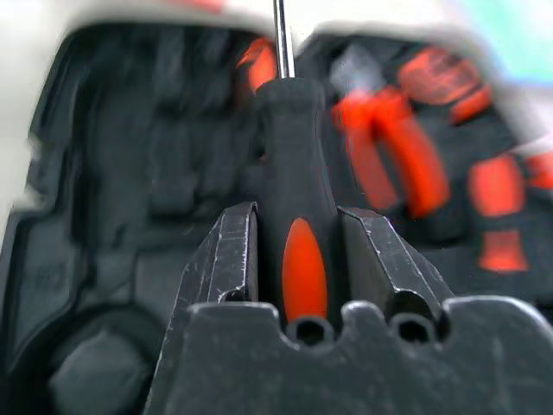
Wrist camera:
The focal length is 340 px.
Query: Estimate depth: the point at (308, 203). Answer in cm. Use a full sentence.
Result: The camera sees the point at (308, 203) at a depth of 8.7 cm.
Query: does the point at (139, 293) sit closer to the lens than the point at (453, 191) does
Return a boolean.
Result: True
Query: For my depth test, please say which of the point at (337, 284) and the point at (205, 297) is the farther object. Use a full sentence.
Result: In this photo, of the point at (337, 284) and the point at (205, 297), the more distant one is the point at (337, 284).
Query: please estimate depth for the point at (473, 162)
Answer in cm. Use a full sentence.
Result: The distance between the lens and the point at (473, 162) is 20.0 cm.
